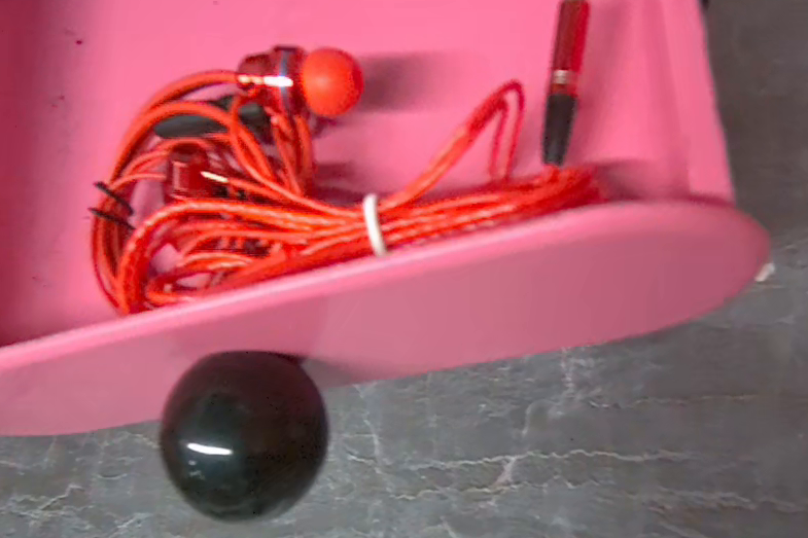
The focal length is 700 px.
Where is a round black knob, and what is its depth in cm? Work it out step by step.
Location: (245, 432)
Edge pixels: (243, 352), (243, 519)
Size in the image = 519 - 352 = 167 px
Actual size ≈ 2.7 cm
Depth = focal length * actual size / size in the image = 700 * 2.7 / 167 = 11.3 cm
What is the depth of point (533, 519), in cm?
23.5
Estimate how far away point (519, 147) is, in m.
0.138
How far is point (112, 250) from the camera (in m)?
0.164
